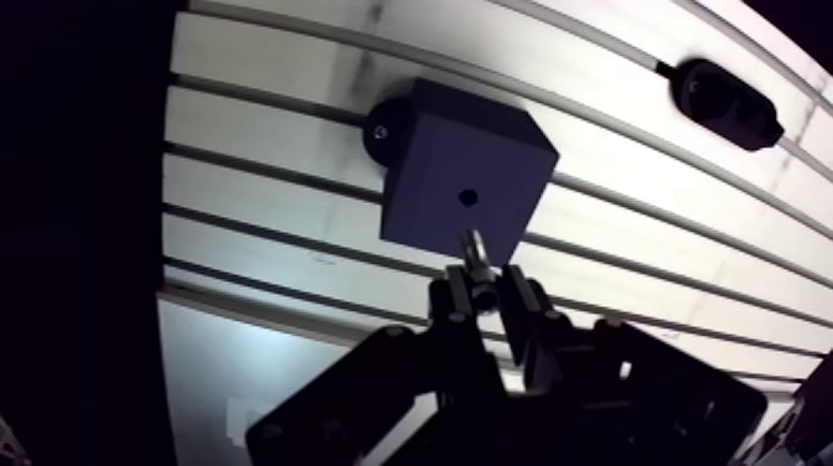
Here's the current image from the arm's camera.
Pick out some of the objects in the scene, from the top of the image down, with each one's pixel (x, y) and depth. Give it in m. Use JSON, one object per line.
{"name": "black plastic device", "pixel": [709, 94], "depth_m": 0.258}
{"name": "dark purple box", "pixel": [464, 161], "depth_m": 0.230}

